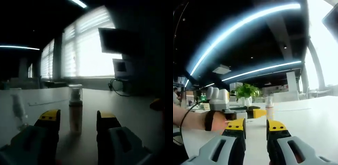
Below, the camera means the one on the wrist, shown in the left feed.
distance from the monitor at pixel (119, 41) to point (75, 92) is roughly 3.0 ft
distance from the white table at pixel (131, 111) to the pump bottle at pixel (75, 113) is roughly 0.8 ft
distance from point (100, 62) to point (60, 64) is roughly 4.6 ft
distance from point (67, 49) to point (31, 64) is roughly 10.9 ft
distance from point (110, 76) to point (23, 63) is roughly 15.7 ft
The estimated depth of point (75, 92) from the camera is 0.5 ft.
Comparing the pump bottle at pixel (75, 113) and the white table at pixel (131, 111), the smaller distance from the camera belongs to the pump bottle.
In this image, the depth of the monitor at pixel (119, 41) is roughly 2.4 ft.
